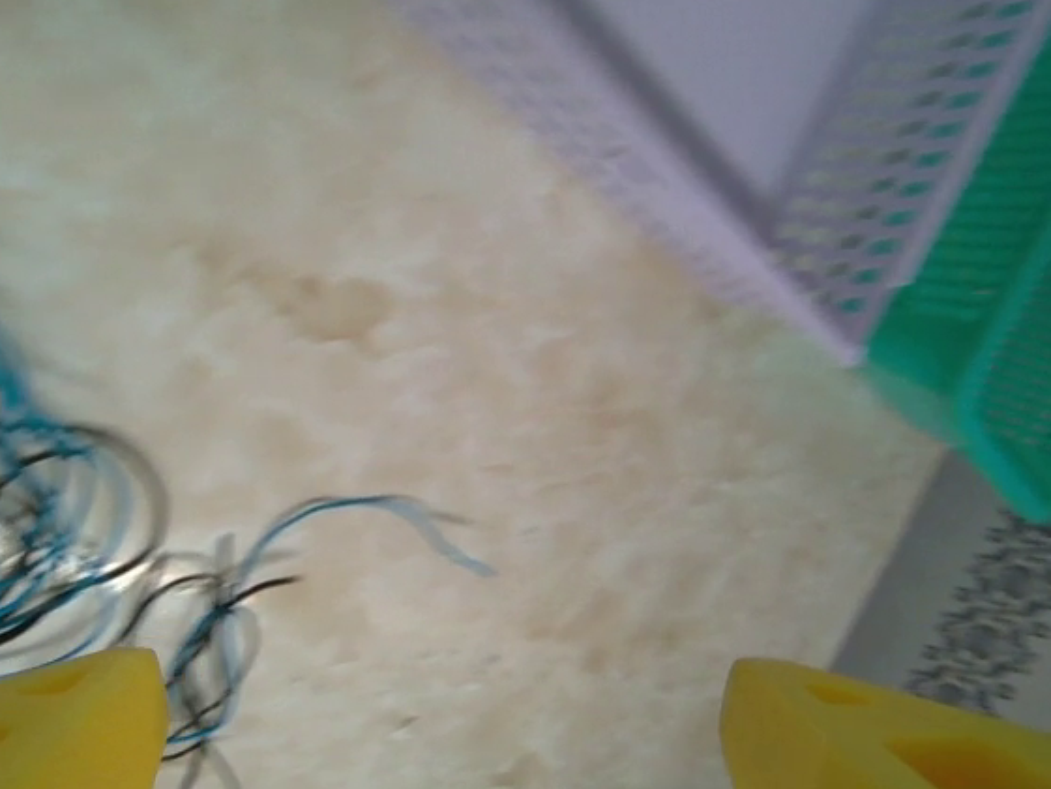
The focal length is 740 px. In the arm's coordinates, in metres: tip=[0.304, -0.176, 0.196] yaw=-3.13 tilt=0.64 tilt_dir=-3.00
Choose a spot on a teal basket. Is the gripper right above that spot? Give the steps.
Teal basket: pixel (962, 340)
Spot straight below the gripper: (105, 356)
Gap right in the picture ~ 0.365 m
Gap up in the picture ~ -0.027 m (as if seen from straight overhead; perspective puts the point's pixel above the landing spot)
Picture right, in the arm's axes = (cos(yaw), sin(yaw)) = (cos(-3.13), sin(-3.13)) = (-1.000, -0.012)
Picture up, in the arm's axes = (-sin(yaw), cos(yaw)) = (0.012, -1.000)
Move = gap right * picture right + gap up * picture up = 0.365 * (-1.000, -0.012) + (-0.027) * (0.012, -1.000) = (-0.365, 0.023) m
Target = tip + move = (0.304, -0.176) + (-0.365, 0.023) = (-0.061, -0.153) m
Length of the move = sqrt((-0.365)**2 + 0.023**2) = 0.366 m
Lined up (within 0.02 m)? 0.366 >= 0.02, so no
